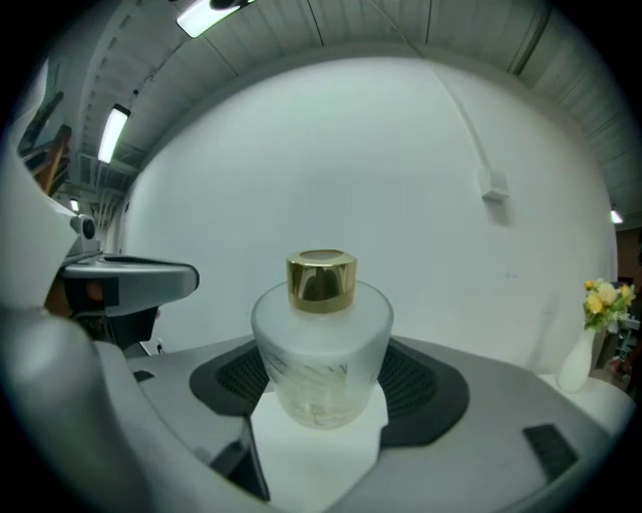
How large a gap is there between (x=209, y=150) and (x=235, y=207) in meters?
0.480

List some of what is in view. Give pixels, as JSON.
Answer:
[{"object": "bottle", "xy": [321, 346]}]

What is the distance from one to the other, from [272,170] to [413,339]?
2.221 ft

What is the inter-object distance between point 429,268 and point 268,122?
2.623 feet

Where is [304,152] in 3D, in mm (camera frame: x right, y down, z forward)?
(-63, -352, 439)

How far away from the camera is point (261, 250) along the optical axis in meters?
0.461

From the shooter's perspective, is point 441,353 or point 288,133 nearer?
point 441,353

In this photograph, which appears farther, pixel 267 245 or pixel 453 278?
pixel 267 245

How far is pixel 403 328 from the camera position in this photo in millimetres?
348

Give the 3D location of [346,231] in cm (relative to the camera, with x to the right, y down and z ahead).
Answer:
(6.1, -7.2, 39.6)

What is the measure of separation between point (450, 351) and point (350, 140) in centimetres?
65.8

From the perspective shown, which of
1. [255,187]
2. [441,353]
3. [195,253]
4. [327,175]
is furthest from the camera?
[195,253]

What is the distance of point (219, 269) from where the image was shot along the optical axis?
1.664 ft

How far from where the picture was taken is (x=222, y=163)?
54.1 cm

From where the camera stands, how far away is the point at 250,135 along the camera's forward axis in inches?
20.09

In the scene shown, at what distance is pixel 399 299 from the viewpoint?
1.164 ft

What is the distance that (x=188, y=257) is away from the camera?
0.569m

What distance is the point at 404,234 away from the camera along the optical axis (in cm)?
35.8
